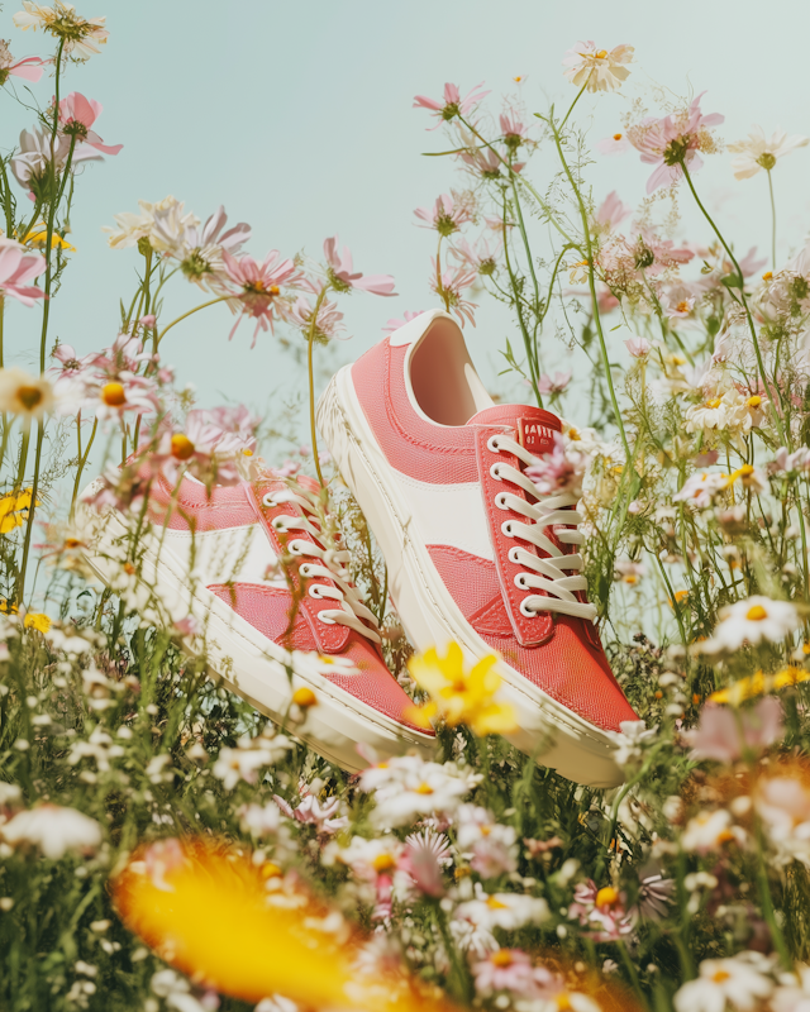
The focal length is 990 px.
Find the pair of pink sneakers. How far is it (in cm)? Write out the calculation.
Position in the image: (428, 549)
Edges: (109, 511), (591, 617)
Apparent span = √((591 − 109)² + (617 − 511)²) = 494 px
Real span ≈ 28.1 cm
Depth = focal length × real span ÷ apparent span = 990 × 28.1 ÷ 494 = 56.3 cm
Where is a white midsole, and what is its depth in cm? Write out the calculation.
Position in the image: (439, 605)
Edges: (318, 404), (587, 783)
Apparent span = √((587 − 318)² + (783 − 404)²) = 465 px
Real span ≈ 26.7 cm
Depth = focal length × real span ÷ apparent span = 990 × 26.7 ÷ 465 = 56.8 cm
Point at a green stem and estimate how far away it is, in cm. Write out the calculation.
Position in the image: (594, 289)
Edges: (553, 117), (627, 458)
Apparent span = √((627 − 553)² + (458 − 117)²) = 349 px
Real span ≈ 20.6 cm
Depth = focal length × real span ÷ apparent span = 990 × 20.6 ÷ 349 = 58.4 cm
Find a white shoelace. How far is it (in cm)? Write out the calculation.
Position in the image: (538, 538)
Edges: (505, 435), (567, 614)
Apparent span = √((567 − 505)² + (614 − 435)²) = 189 px
Real span ≈ 10.5 cm
Depth = focal length × real span ÷ apparent span = 990 × 10.5 ÷ 189 = 55.0 cm
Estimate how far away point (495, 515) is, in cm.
56.6
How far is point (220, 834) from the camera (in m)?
0.387
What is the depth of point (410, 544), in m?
0.589
